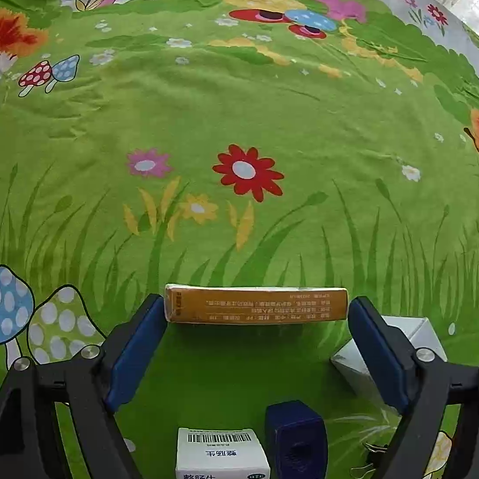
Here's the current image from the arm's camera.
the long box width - 0.6 inches.
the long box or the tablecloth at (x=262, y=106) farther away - The tablecloth.
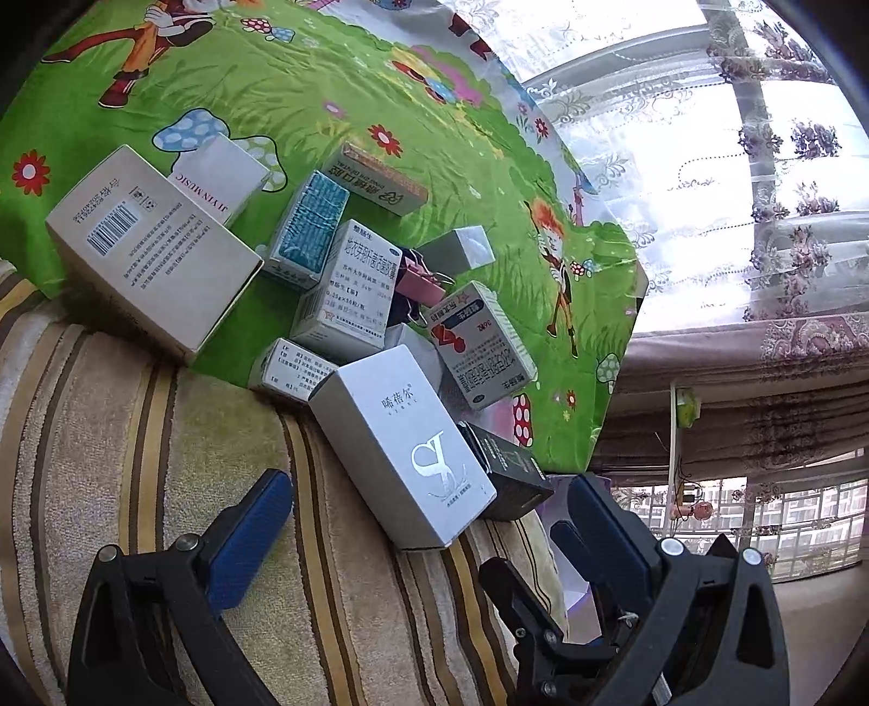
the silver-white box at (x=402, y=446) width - 2.1 inches.
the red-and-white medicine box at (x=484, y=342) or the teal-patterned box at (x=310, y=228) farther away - The red-and-white medicine box.
